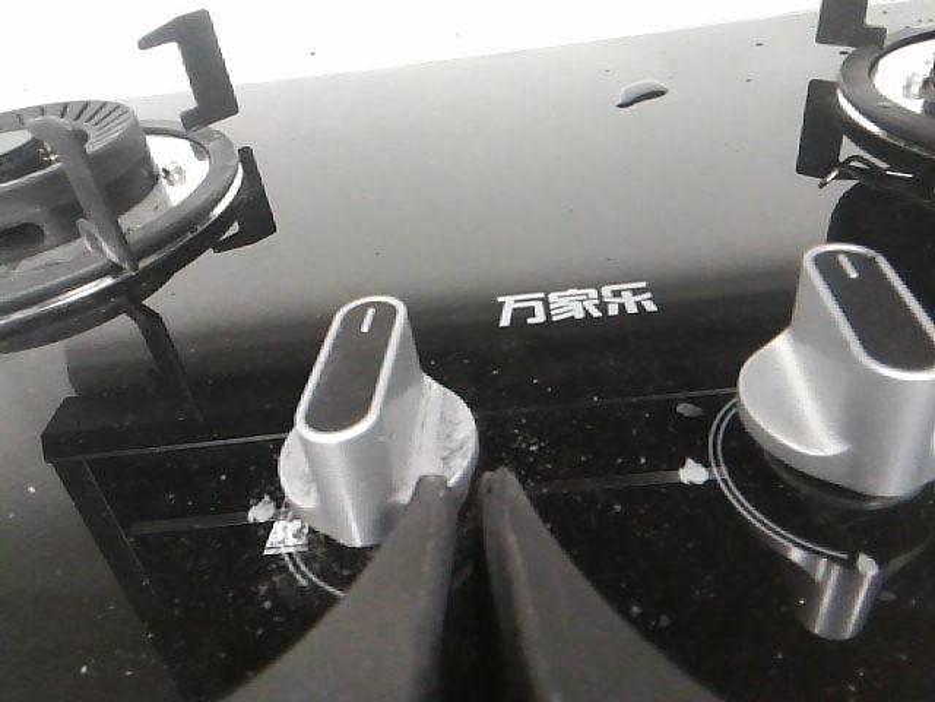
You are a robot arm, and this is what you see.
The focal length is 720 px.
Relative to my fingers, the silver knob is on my left.
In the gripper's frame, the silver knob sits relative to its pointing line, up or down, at 1 cm up.
